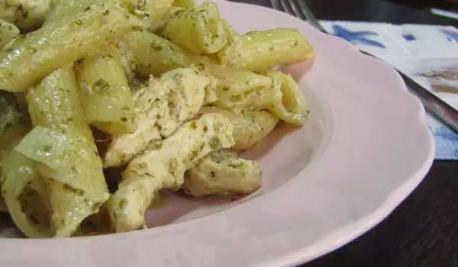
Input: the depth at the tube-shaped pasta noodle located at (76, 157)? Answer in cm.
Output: 20.7 cm
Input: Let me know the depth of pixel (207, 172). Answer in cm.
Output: 24.1 cm
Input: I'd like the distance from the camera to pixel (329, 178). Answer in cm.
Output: 23.3 cm
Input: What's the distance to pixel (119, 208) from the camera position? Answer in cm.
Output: 20.5 cm
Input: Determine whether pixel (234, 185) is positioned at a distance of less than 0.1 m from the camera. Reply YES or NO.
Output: NO
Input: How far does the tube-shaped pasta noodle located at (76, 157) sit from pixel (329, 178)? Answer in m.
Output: 0.075 m
